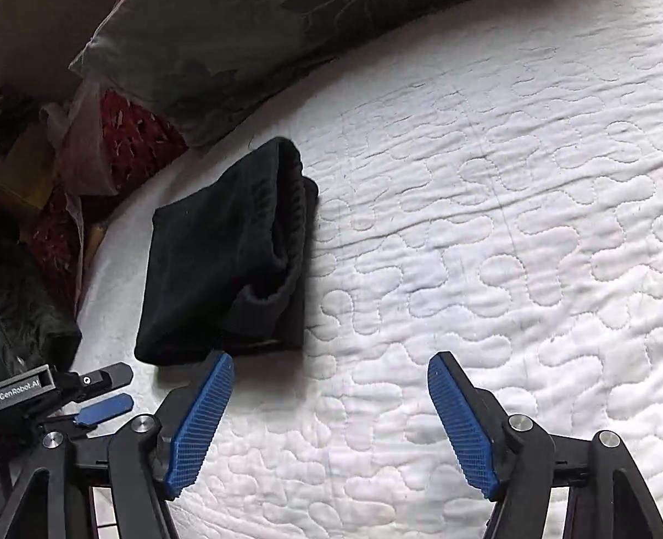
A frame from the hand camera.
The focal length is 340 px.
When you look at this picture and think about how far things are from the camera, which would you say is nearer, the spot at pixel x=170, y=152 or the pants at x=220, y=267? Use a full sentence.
Looking at the spot at pixel x=170, y=152 and the pants at x=220, y=267, what sits nearer the lens is the pants at x=220, y=267.
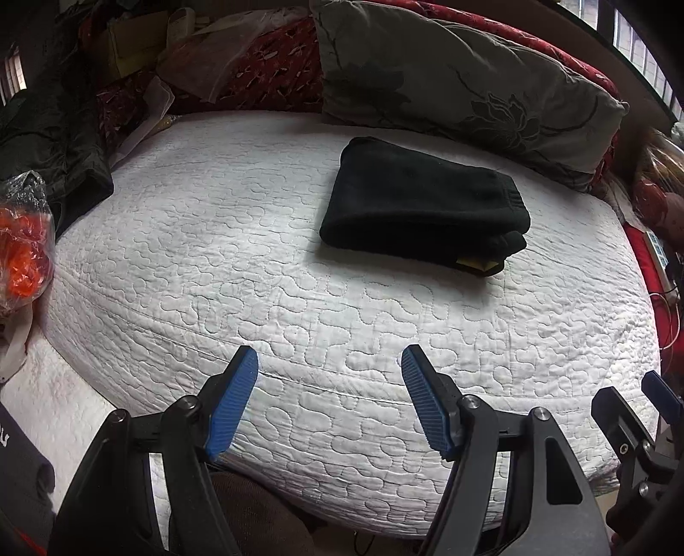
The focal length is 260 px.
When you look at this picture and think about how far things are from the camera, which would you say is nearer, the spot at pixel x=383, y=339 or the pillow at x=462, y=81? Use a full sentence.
Looking at the spot at pixel x=383, y=339 and the pillow at x=462, y=81, what sits nearer the lens is the spot at pixel x=383, y=339.
